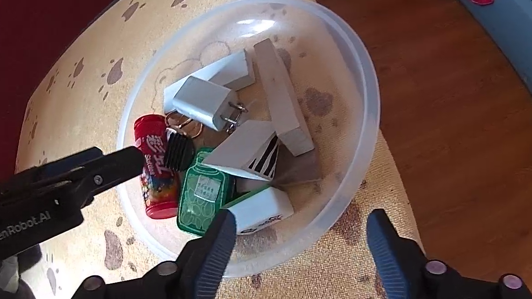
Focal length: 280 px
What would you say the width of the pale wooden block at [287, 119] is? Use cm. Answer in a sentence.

I'd say 1.9 cm.

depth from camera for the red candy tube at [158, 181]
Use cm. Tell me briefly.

Roughly 19.1 cm from the viewpoint.

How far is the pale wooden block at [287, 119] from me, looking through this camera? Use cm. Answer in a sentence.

The depth is 16.0 cm.

